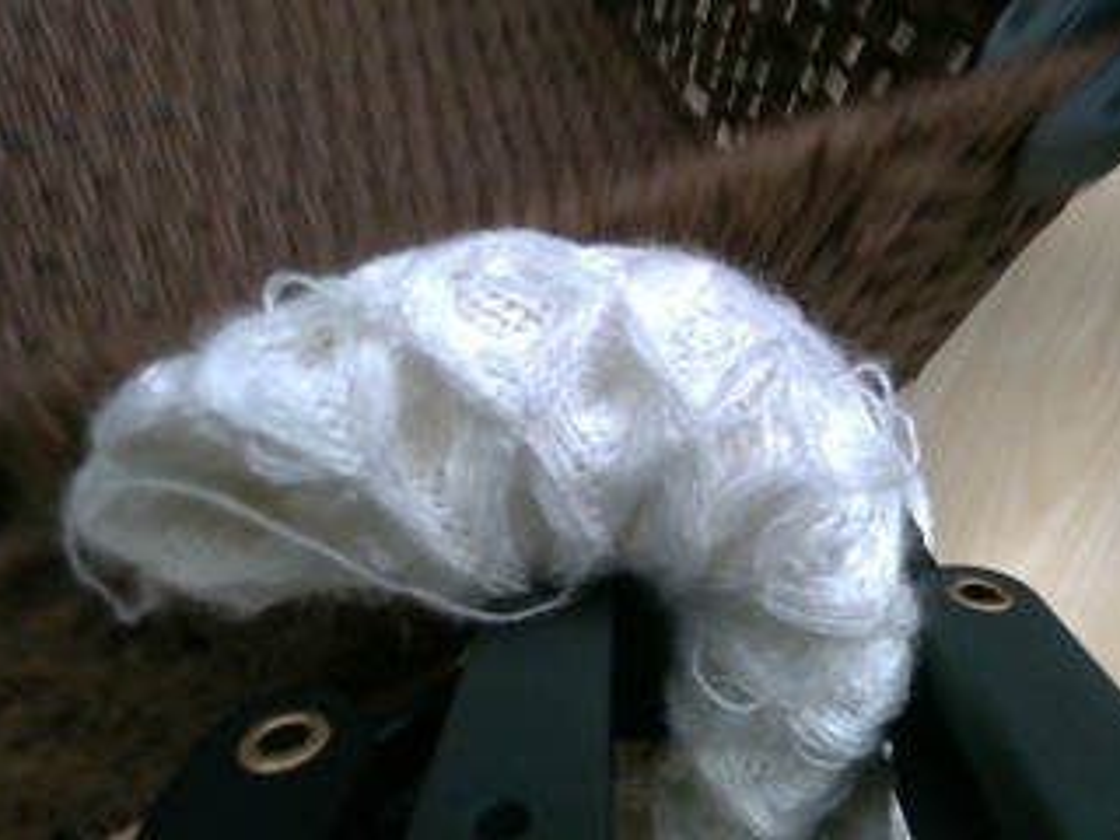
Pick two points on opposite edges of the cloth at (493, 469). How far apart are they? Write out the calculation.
Real size ≈ 6.4 cm
Edge pixels: (194, 347), (914, 641)
Apparent size = √((914 − 194)² + (641 − 347)²) = 778 px
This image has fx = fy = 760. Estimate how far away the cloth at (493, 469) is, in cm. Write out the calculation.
Depth = focal length × real size ÷ apparent size = 760 × 6.4 ÷ 778 = 6.3 cm
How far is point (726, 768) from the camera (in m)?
0.069
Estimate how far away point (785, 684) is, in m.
0.066
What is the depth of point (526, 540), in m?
0.066
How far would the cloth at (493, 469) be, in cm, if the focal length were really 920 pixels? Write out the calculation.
Depth = focal length × real size ÷ apparent size = 920 × 6.4 ÷ 778 = 7.6 cm
